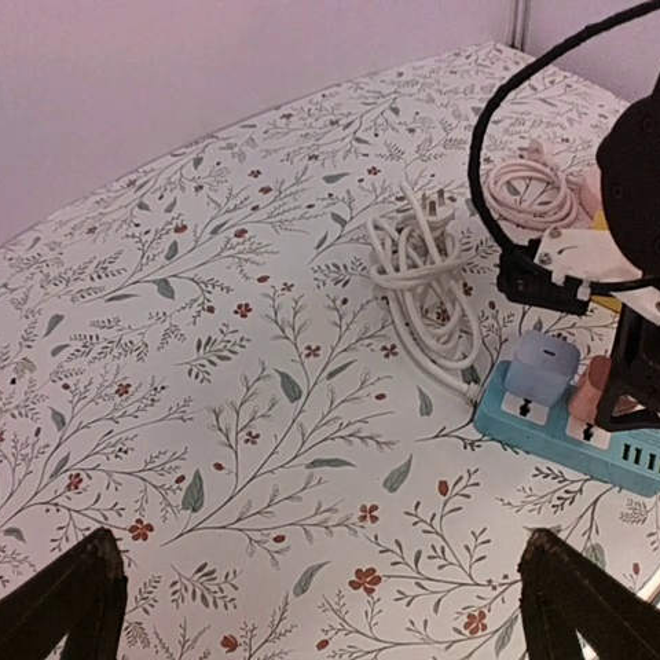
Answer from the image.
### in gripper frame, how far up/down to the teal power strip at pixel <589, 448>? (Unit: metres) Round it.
The up/down offset of the teal power strip at pixel <589, 448> from the tool axis, in gripper coordinates, is 0.10 m down.

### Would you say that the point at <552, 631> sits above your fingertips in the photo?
No.

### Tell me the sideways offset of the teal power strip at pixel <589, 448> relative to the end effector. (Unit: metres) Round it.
The arm's lateral step to align the jaws with the teal power strip at pixel <589, 448> is 0.18 m to the right.

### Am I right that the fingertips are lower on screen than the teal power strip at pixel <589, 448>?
Yes.

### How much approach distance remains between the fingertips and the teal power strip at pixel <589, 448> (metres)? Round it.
Counting only the direction the gripper points, the teal power strip at pixel <589, 448> is ahead of the jaw tips by 0.15 m.

